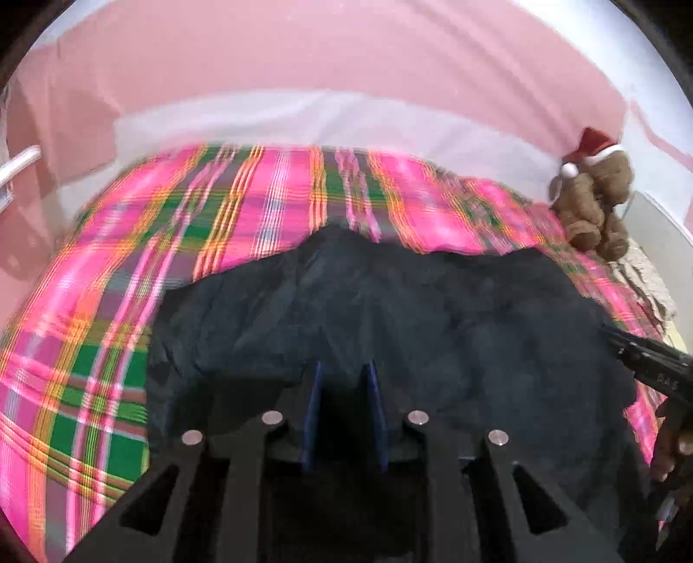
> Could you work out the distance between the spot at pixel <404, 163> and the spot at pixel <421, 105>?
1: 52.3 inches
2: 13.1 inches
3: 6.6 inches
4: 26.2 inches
3
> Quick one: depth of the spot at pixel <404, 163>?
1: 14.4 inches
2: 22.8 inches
2
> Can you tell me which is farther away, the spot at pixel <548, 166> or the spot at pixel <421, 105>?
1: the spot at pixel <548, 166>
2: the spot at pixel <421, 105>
1
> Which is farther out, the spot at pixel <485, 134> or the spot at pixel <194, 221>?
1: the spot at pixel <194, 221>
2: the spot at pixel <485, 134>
2
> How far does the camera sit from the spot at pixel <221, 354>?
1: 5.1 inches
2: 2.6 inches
1
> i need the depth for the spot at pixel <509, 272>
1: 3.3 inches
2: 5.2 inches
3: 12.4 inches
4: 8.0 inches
4
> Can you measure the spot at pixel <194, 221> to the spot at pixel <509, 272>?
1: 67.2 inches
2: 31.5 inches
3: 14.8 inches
3
